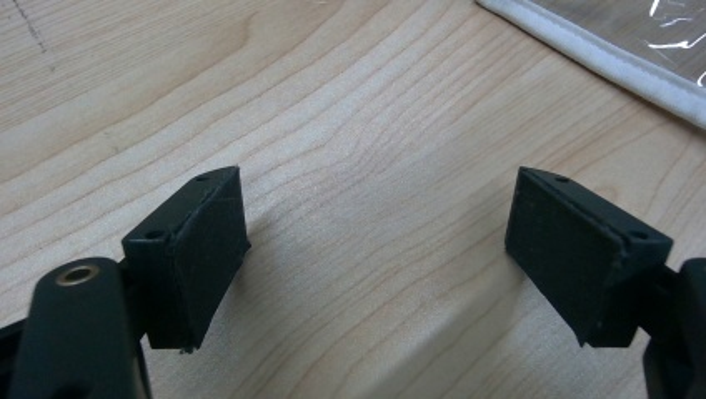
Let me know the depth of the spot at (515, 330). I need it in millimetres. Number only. 95
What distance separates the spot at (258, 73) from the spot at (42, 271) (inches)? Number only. 3.5
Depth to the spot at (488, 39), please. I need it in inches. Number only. 5.5
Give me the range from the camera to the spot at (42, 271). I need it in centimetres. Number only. 9.9
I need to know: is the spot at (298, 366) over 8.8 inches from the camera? No
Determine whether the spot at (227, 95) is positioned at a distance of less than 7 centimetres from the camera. No
